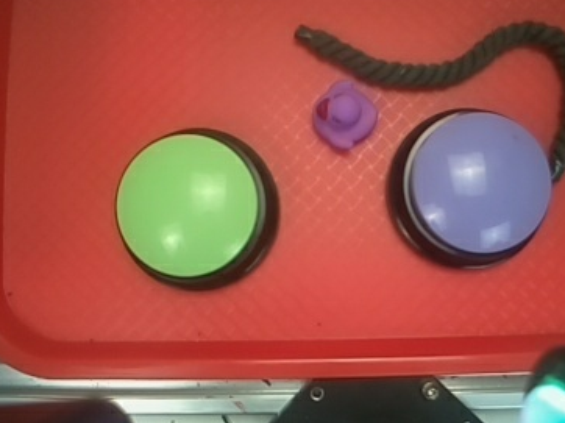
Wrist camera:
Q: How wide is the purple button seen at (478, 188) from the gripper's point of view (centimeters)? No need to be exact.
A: 7 centimeters
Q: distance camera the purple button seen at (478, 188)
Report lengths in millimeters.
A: 252 millimeters
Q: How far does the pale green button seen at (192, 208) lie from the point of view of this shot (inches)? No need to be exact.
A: 10 inches
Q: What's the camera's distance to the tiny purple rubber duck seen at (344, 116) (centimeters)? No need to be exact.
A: 26 centimeters
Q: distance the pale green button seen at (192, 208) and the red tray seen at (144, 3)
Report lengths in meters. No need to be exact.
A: 0.13 meters
